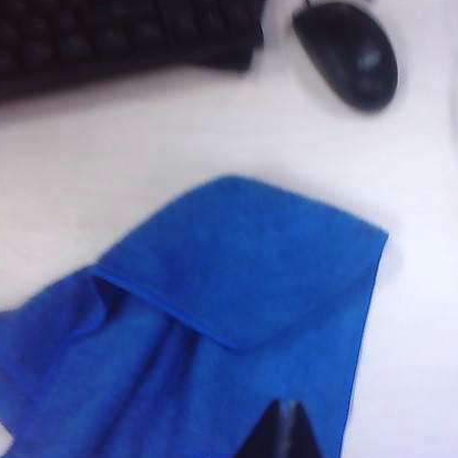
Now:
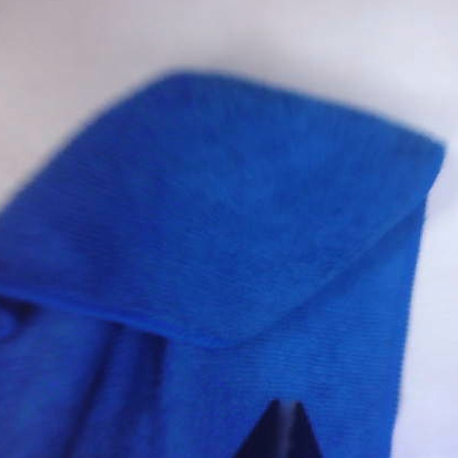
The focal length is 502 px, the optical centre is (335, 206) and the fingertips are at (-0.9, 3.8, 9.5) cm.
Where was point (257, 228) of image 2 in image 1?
[266, 270]
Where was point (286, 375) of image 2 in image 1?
[274, 380]
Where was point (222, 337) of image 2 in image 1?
[236, 340]
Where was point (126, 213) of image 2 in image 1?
[192, 250]
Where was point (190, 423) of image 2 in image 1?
[208, 396]
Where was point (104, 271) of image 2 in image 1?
[174, 282]
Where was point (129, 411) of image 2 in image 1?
[164, 392]
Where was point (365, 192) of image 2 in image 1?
[336, 255]
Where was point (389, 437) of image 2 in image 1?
[342, 435]
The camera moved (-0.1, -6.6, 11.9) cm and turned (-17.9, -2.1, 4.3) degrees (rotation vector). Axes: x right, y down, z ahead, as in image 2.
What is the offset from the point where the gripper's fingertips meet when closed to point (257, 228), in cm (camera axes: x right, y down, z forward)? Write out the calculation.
Match in image 1: (266, 270)
Lens distortion: small
Without the rotation = (266, 270) rotated by (17.9, 2.1, -4.3) degrees = (283, 116)
Parallax in y = 116 - 228 = -112 px
Pixels from centre = 116 - 206 = -90 px
Depth = (focal length * move down - pixels from centre * move ahead) / parallax = (502 * (-6.6) - (-90) * 11.9) / (-112) = (-3313.2 - (-1071)) / (-112) = -2242.2 / (-112) = 20.0 cm
Right of the camera = (x - centre x) * depth / focal length = (257 - 335) * 20.0 / 502 = -3.1 cm
Down from the camera = (y - centre y) * depth / focal length = (228 - 206) * 20.0 / 502 = 0.9 cm
Offset = (right, down, depth) - fingertips = (-3.1, 0.9, 20.0) - (-0.9, 3.8, 9.5) = (-2.2, -2.9, 10.5) cm
Would the fingertips close on that exact spot? no
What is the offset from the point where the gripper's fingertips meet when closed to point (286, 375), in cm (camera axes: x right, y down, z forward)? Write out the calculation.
Match in image 1: (274, 380)
Lens distortion: small
Without the rotation = (274, 380) rotated by (17.9, 2.1, -4.3) degrees = (302, 220)
Parallax in y = 220 - 375 = -155 px
Pixels from centre = 220 - 206 = 14 px
Depth = (focal length * move down - pixels from centre * move ahead) / parallax = (502 * (-6.6) - 14 * 11.9) / (-155) = (-3313.2 - 166.6) / (-155) = -3479.8 / (-155) = 22.5 cm
Right of the camera = (x - centre x) * depth / focal length = (286 - 335) * 22.5 / 502 = -2.2 cm
Down from the camera = (y - centre y) * depth / focal length = (375 - 206) * 22.5 / 502 = 7.6 cm
Offset = (right, down, depth) - fingertips = (-2.2, 7.6, 22.5) - (-0.9, 3.8, 9.5) = (-1.3, 3.8, 13.0) cm
Would the fingertips close on that exact spot? no
